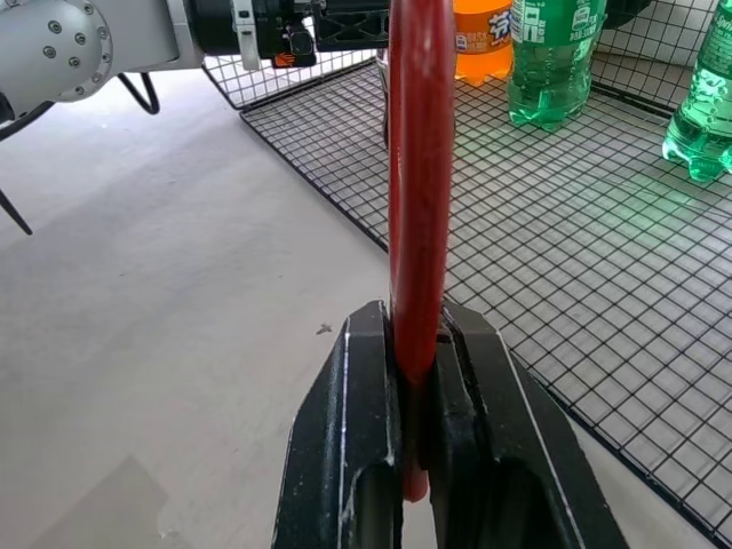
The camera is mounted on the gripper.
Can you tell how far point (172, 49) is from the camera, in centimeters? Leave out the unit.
26
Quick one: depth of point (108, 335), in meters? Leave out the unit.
0.26
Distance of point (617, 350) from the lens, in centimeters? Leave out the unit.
21
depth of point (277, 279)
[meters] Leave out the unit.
0.27
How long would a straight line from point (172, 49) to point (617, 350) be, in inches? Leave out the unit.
11
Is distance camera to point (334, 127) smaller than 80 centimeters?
Yes
